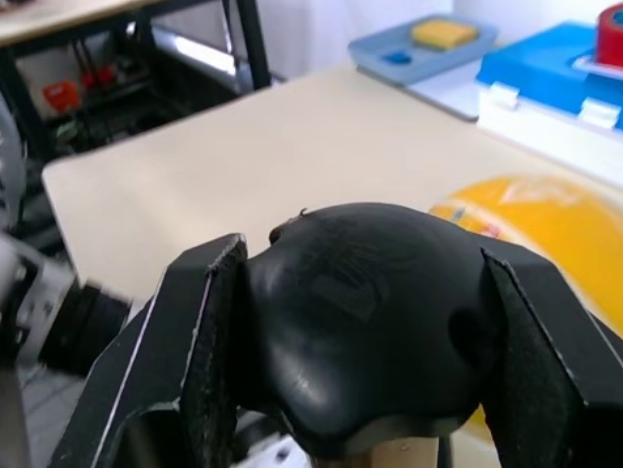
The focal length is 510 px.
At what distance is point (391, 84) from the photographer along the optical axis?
2.682 feet

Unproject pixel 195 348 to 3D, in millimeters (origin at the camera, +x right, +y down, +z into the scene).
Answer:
(-14, 14, 64)

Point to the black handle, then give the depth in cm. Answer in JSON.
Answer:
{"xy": [358, 339], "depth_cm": 7.0}

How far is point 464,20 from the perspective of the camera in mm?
896

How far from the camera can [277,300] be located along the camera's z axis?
0.08 m

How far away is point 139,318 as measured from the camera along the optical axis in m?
0.07

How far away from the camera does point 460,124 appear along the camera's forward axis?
69.4 centimetres

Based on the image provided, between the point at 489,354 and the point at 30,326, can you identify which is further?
the point at 30,326

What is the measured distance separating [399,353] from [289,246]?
0.03m

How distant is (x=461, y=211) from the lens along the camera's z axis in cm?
31.4

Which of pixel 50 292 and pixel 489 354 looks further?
pixel 50 292

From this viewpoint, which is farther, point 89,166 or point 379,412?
point 89,166

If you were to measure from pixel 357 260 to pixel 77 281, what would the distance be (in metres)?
0.30

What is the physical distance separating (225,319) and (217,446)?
1.8 cm

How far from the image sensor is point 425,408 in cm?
6.7

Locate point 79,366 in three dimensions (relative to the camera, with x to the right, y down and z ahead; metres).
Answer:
(-0.144, 0.082, 0.315)

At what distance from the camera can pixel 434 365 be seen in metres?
0.07

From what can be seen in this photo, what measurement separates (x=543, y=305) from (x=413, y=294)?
0.68 inches
